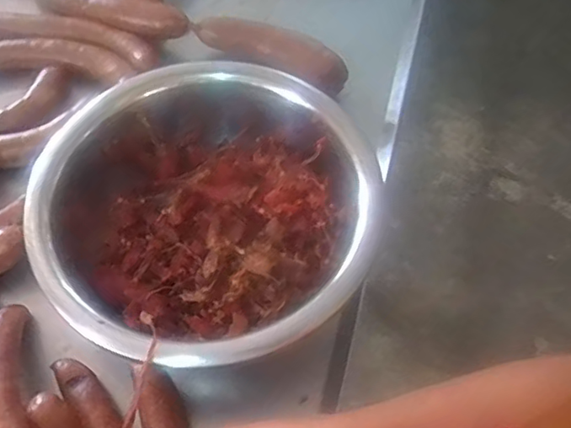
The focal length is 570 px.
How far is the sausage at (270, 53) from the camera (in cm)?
66.1
